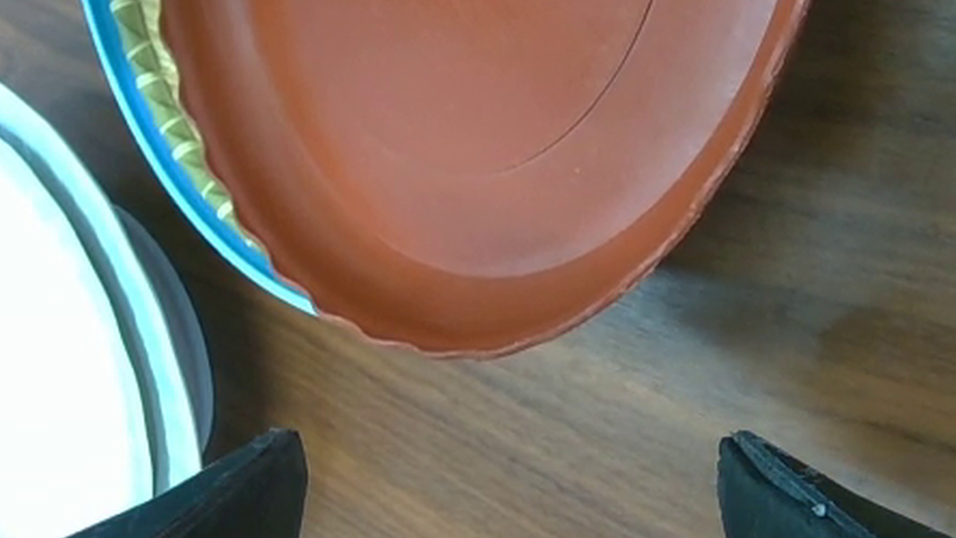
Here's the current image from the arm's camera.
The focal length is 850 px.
[request] What's the distance from my viewpoint to the red-brown plate at (457, 57) in inches? No need to be exact.
[reply] It's about 7 inches away.
[request] Looking down the gripper's axis, how far ahead of the tips is the white plate at (5, 336) in inches? No need to be exact.
[reply] Roughly 5 inches.
[request] In the photo, does the red-brown plate at (457, 57) appear to the left of the hand? (Y/N)
[reply] Y
[request] Is the tool tip left of the white plate at (5, 336)? (Y/N)
[reply] N
